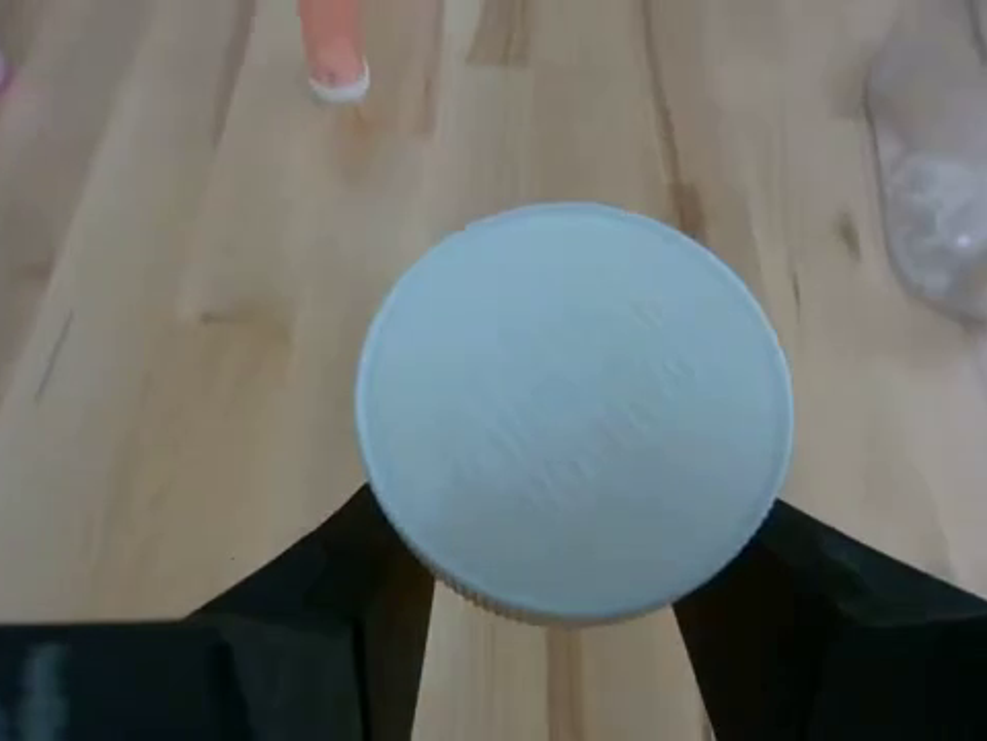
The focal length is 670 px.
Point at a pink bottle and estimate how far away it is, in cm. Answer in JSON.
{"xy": [340, 71], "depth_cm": 28.1}
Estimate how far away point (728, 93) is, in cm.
30.8
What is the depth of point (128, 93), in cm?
28.3
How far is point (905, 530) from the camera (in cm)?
21.7
